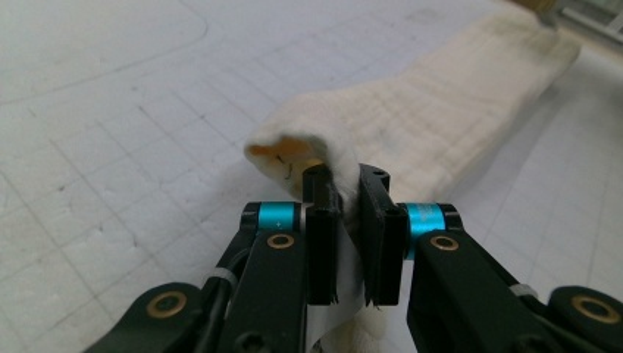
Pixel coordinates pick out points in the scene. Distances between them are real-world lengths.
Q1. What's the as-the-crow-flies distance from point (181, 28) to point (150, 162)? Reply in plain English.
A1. It's about 4.5 inches.

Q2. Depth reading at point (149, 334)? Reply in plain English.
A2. Roughly 2.1 inches.

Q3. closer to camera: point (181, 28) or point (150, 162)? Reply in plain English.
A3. The nearer one is point (150, 162).

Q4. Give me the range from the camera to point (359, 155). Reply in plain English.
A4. Estimated at 6.5 inches.

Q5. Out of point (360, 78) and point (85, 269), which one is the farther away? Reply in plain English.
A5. Probably point (360, 78).

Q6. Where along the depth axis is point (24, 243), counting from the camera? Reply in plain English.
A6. Point (24, 243) sits about 4.4 inches away.

